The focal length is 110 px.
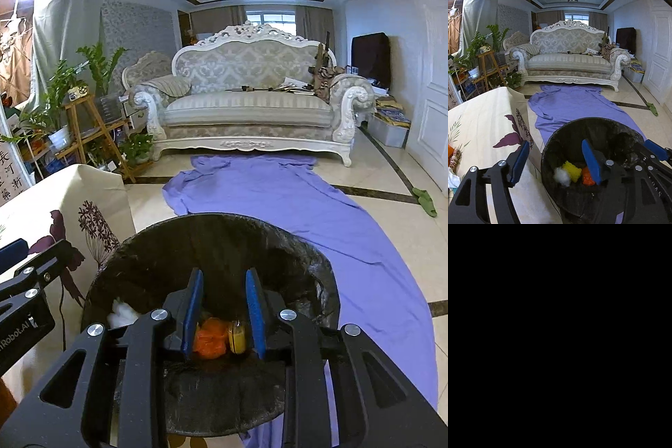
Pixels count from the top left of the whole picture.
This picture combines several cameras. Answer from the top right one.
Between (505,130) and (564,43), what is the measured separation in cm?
205.4

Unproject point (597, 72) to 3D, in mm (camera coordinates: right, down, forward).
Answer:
(557, -581, 1424)

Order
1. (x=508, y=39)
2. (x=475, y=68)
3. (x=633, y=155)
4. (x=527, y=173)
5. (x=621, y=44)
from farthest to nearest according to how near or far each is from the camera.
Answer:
(x=621, y=44) → (x=508, y=39) → (x=475, y=68) → (x=633, y=155) → (x=527, y=173)

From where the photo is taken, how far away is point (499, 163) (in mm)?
67

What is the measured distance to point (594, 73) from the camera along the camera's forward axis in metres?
1.435

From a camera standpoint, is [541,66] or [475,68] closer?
[475,68]

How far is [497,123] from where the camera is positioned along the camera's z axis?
19.5 centimetres

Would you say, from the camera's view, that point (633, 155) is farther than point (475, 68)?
No

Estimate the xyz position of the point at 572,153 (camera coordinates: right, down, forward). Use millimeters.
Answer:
(43, 135, 325)

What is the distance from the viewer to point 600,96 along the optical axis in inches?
55.51

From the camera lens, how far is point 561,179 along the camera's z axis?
0.263 metres

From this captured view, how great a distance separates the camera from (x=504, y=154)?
0.463 feet

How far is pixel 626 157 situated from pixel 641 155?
0.587 feet

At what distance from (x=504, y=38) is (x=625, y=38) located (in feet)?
12.024

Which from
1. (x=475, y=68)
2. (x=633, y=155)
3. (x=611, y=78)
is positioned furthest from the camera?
(x=611, y=78)

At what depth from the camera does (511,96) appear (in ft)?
0.969

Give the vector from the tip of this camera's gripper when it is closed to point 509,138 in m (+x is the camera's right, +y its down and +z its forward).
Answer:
(-0.084, 0.006, 0.038)

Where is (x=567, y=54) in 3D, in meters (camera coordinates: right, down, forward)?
(0.118, -0.872, 1.437)

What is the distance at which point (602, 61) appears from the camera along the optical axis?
1319mm

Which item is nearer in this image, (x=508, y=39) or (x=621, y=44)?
(x=508, y=39)

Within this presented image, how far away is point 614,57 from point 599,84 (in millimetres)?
493

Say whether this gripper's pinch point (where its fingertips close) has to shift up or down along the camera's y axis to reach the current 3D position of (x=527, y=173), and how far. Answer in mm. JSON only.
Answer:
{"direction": "down", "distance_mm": 43}

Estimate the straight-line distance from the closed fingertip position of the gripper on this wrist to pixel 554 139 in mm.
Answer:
129

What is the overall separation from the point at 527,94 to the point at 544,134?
0.801 metres

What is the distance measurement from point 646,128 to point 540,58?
1.709 m

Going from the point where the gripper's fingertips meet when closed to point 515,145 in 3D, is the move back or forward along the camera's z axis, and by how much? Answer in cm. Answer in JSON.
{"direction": "forward", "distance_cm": 2.7}

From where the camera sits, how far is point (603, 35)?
4.898 feet
